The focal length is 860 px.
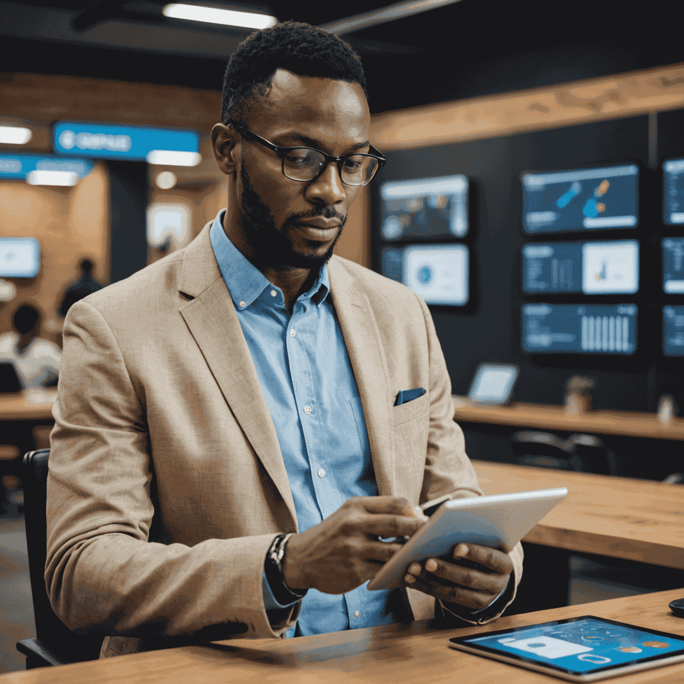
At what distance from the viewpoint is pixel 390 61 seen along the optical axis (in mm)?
7707

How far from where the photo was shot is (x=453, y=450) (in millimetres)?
1815

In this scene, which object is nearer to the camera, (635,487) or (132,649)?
(132,649)

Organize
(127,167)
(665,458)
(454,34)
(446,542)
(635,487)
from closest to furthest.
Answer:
(446,542) → (635,487) → (665,458) → (454,34) → (127,167)

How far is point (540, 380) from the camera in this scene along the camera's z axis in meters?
6.58

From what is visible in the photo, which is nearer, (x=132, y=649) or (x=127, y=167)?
(x=132, y=649)

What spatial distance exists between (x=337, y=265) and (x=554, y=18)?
527 cm

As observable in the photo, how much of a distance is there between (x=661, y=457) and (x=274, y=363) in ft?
13.6

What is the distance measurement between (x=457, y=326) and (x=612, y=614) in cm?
579

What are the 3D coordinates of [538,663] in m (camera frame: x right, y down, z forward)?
(0.27, 0.44, 1.18)

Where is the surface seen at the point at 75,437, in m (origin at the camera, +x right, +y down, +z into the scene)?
(-0.44, 0.16, 1.43)

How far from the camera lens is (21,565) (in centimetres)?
504

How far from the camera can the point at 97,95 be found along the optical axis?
7520mm

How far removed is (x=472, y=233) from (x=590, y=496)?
185 inches

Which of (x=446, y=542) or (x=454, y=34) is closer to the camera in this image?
(x=446, y=542)

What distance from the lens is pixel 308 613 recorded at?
154 cm

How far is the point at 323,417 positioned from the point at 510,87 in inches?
226

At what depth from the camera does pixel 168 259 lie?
1.69 metres

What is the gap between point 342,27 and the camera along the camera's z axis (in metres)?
6.07

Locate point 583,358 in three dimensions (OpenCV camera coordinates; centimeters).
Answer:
(177, 12, 630)

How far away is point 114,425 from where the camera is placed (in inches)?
56.9

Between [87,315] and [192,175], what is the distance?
8.85 meters

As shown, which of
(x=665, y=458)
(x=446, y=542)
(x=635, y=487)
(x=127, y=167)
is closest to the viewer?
(x=446, y=542)
